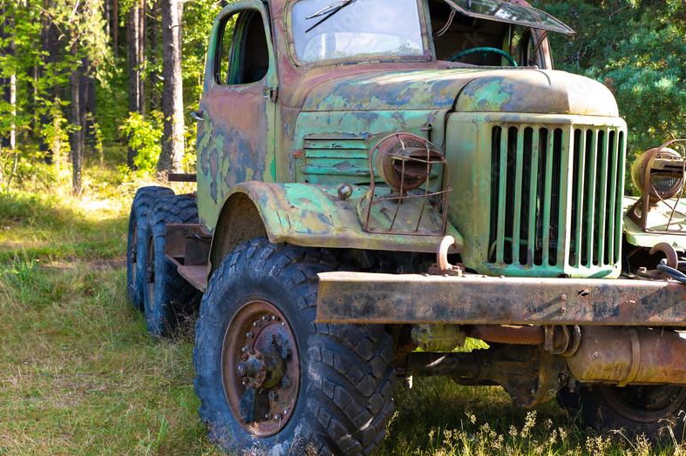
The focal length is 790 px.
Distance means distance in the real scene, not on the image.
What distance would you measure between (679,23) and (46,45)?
1859 centimetres

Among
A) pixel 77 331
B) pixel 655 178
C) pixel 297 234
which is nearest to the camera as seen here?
pixel 297 234

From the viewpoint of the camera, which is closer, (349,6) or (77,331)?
(349,6)

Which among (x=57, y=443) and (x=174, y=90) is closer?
(x=57, y=443)

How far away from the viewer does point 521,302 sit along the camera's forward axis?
3.01 metres

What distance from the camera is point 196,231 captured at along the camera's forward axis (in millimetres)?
5934

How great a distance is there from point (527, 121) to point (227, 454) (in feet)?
6.75

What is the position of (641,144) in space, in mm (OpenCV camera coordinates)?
(2731, -771, 7104)

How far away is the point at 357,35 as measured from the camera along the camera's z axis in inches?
185

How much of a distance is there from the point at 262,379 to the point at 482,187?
1.32 meters

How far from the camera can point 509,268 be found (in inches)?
133

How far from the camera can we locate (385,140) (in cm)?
352

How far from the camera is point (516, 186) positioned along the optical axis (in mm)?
3353

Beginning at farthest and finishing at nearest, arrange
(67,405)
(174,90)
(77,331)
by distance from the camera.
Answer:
(174,90) → (77,331) → (67,405)

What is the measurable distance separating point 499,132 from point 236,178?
7.43 feet

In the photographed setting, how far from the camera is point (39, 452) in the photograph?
397 centimetres

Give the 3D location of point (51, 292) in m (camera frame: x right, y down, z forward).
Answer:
(-2.62, 0.58, 7.19)

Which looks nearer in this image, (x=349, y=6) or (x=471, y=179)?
(x=471, y=179)

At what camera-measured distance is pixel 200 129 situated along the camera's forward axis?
5897mm

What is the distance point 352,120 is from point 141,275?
332cm

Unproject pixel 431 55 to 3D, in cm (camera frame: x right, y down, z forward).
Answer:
(53, -104, 470)

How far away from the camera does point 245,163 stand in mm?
5086

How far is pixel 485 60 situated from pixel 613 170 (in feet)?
5.89
